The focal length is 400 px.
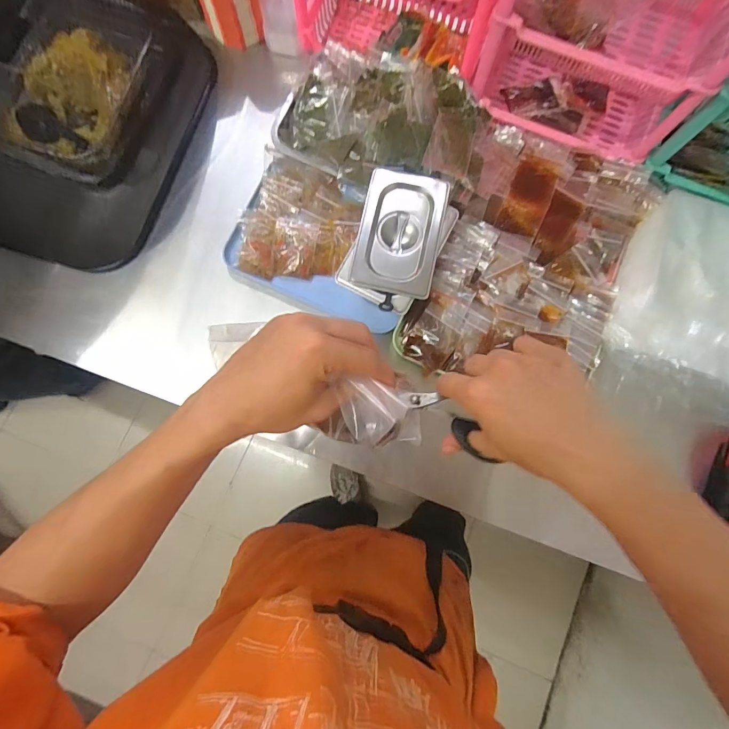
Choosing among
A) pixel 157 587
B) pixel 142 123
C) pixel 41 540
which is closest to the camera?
pixel 41 540

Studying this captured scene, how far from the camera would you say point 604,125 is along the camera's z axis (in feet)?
2.259

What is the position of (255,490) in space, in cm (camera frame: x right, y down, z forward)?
(-35.5, 41.1, 130.1)

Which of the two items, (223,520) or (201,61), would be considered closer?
(201,61)

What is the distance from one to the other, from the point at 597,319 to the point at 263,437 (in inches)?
41.31

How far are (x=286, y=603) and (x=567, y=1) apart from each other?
2.446ft

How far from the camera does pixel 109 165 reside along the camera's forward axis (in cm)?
64.6

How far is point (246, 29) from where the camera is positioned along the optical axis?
2.211 ft

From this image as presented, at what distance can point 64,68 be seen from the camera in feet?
2.069

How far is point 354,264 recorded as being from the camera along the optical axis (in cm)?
54.6

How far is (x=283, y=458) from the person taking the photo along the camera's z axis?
130.5cm

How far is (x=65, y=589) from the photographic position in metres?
0.257

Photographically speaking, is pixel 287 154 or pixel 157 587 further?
pixel 157 587

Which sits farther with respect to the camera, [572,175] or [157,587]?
[157,587]

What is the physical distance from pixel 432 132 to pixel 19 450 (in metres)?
1.631

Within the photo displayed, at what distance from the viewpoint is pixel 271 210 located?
2.073ft

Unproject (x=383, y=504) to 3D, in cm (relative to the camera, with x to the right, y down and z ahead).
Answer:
(5.9, 42.2, 120.9)

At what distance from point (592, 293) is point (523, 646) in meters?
1.204

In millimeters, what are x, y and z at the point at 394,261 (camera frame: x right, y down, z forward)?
(41, -142, 548)

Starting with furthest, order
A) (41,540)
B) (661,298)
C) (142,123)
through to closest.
(142,123) → (661,298) → (41,540)

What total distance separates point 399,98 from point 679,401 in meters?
0.620

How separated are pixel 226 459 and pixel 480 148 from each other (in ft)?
3.724

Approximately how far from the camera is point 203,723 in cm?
22.6
